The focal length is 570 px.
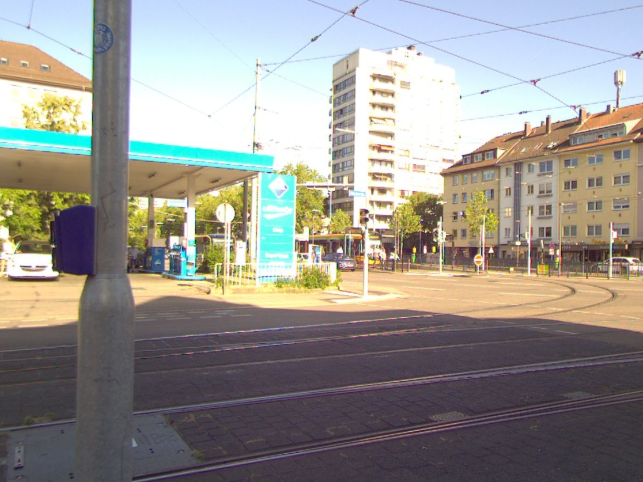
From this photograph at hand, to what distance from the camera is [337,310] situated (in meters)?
12.9

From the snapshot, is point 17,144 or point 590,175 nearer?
point 17,144

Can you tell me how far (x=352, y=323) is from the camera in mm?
10101

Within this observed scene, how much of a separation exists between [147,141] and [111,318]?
12.0m

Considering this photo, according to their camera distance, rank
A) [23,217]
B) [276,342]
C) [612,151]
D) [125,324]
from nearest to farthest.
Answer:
[276,342] → [125,324] → [23,217] → [612,151]

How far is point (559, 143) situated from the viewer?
232 ft

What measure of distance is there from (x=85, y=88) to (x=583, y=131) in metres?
75.3

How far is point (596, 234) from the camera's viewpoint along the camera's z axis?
6574 cm

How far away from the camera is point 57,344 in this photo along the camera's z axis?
7.96 m

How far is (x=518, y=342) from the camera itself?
8269mm

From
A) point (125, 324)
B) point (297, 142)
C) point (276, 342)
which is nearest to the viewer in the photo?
point (276, 342)

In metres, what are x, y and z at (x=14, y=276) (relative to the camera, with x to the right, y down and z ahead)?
(-11.30, 1.27, 21.60)

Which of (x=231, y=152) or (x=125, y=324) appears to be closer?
(x=125, y=324)

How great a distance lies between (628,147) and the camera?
62.3 m

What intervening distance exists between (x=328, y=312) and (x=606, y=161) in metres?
62.9

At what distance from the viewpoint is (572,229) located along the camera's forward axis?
68653 mm

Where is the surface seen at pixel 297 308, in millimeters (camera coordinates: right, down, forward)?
(-565, 1572, 13808)

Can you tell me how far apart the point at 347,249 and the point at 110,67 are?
49209mm

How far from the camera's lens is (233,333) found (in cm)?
895

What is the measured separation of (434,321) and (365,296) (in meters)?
6.96

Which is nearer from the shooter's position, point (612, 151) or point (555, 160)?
point (612, 151)

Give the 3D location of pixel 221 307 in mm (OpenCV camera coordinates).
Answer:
(-2439, 1577, 14100)

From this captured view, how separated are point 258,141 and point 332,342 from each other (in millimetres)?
25792
